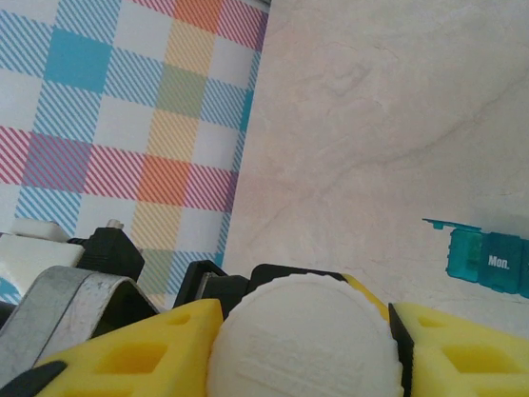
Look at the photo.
If the only one of the teal three-compartment plastic strip and the ribbed white cap seen at (304,359) left unmoved is the one nearest the lens, is the ribbed white cap seen at (304,359) left unmoved? yes
Which side of the ribbed white cap seen at (304,359), right or left, should a spoon go if it must sit between the ribbed white cap seen at (304,359) and the teal three-compartment plastic strip in the picture? right
Which vertical rule-of-thirds line is the teal three-compartment plastic strip nearer to: left or right? right
When painting this scene from back to front, would the ribbed white cap seen at (304,359) be painted after the teal three-compartment plastic strip? yes
